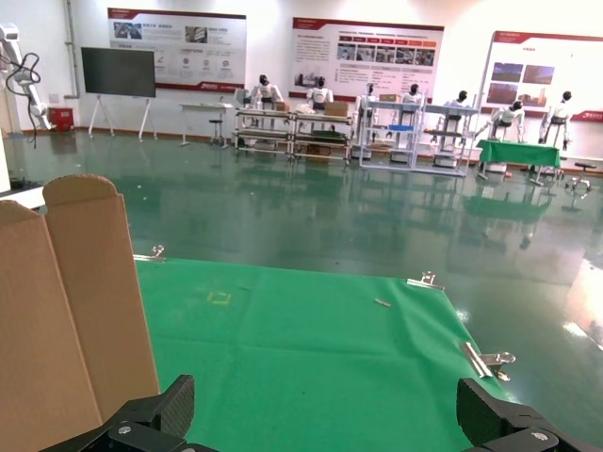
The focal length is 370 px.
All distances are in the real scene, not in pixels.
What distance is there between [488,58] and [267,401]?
6.23m

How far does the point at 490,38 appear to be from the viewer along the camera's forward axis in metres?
5.37

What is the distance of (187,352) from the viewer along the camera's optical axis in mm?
521

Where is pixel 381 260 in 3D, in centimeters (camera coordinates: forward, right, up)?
(257.7, 54.0, -22.3)

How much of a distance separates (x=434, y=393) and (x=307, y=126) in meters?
5.74

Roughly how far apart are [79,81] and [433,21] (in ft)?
18.69

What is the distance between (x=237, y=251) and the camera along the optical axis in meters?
2.62

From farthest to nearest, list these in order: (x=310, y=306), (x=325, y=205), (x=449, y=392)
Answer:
1. (x=325, y=205)
2. (x=310, y=306)
3. (x=449, y=392)

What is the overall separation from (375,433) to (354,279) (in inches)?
16.15

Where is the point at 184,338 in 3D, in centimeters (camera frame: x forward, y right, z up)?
(55.2, -17.9, -16.5)

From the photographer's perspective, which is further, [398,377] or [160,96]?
[160,96]

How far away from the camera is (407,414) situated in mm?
441

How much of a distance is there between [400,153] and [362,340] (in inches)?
215.97

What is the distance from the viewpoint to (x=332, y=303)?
689mm

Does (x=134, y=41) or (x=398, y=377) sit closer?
(x=398, y=377)

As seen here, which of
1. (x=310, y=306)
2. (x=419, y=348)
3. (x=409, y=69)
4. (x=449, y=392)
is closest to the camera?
(x=449, y=392)

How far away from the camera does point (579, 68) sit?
5153mm

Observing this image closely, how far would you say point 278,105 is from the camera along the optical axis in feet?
19.15

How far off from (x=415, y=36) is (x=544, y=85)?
1980 millimetres

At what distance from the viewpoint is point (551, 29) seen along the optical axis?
5206mm

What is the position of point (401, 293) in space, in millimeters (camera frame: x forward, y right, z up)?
(754, 201, -133)

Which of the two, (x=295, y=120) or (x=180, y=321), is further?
(x=295, y=120)

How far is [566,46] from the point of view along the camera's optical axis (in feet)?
16.80
